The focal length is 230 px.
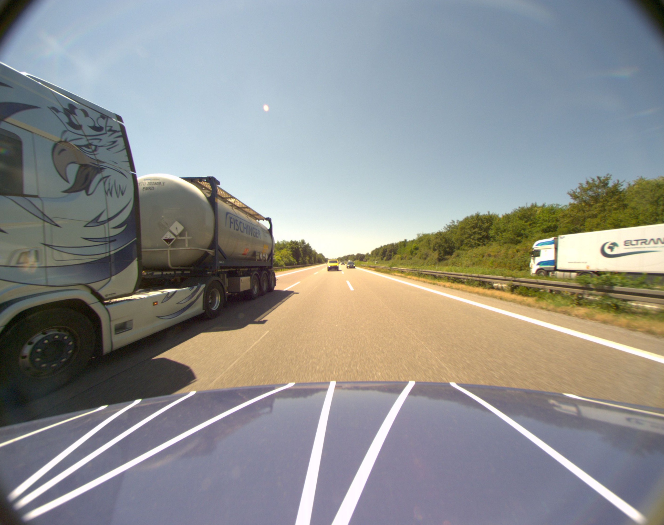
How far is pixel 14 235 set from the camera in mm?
2517

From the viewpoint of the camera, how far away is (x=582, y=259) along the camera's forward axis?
18.4 meters

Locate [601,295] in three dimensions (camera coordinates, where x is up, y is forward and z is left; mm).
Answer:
(-842, 6437, -7391)

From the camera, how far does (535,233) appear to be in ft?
138

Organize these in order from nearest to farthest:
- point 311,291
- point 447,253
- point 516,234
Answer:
1. point 311,291
2. point 516,234
3. point 447,253

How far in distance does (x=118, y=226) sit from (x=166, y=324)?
6.82 feet

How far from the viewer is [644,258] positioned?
14268 millimetres

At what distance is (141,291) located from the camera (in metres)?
4.15

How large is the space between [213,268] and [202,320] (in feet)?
4.80

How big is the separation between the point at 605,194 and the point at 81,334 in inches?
2145

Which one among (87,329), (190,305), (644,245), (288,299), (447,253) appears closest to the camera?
(87,329)

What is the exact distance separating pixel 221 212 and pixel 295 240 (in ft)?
228

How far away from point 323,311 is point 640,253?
2062cm

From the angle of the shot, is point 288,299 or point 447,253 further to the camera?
point 447,253

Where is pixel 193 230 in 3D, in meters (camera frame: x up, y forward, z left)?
(0.90, 6.02, 3.63)

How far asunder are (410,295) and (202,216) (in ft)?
29.5

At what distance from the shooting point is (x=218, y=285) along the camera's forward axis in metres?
6.99

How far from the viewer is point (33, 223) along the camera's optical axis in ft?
8.76

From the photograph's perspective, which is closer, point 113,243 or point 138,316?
point 113,243

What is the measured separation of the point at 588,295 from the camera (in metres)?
6.70

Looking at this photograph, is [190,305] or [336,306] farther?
[336,306]

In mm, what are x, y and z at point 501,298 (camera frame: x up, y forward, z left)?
(-1325, 9418, -6792)

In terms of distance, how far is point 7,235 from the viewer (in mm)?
2487
